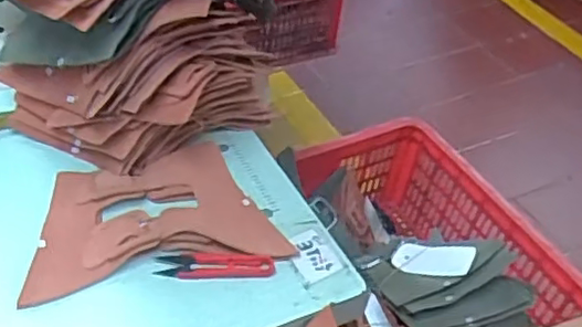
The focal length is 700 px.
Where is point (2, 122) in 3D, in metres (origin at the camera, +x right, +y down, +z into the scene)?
(-0.287, -0.041, 0.690)

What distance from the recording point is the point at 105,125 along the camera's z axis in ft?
2.06

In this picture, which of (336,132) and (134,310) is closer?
(134,310)

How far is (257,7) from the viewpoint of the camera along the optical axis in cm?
64.2

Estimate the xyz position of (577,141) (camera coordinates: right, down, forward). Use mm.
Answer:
(803, -61, 1977)

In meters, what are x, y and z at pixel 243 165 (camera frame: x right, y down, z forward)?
(-0.048, 0.002, 0.707)

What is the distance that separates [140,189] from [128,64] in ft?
0.38

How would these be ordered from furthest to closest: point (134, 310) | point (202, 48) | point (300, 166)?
1. point (300, 166)
2. point (202, 48)
3. point (134, 310)

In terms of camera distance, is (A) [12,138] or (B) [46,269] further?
(A) [12,138]

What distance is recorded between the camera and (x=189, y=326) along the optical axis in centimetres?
56.2

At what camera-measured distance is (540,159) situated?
1920 mm

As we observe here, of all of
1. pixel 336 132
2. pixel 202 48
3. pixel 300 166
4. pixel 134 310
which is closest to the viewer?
pixel 134 310

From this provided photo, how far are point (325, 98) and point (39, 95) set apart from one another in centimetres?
137.6

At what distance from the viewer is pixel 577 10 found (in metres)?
2.49

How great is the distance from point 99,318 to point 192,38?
25.6cm

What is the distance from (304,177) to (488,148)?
1.00m

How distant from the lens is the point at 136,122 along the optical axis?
0.61 meters

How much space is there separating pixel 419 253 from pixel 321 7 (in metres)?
0.67

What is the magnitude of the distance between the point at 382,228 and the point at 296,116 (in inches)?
35.84

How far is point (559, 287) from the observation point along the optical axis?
36.58 inches

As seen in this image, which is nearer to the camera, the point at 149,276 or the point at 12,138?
the point at 149,276

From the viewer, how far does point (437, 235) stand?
1.12m

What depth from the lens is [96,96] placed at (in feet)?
1.99
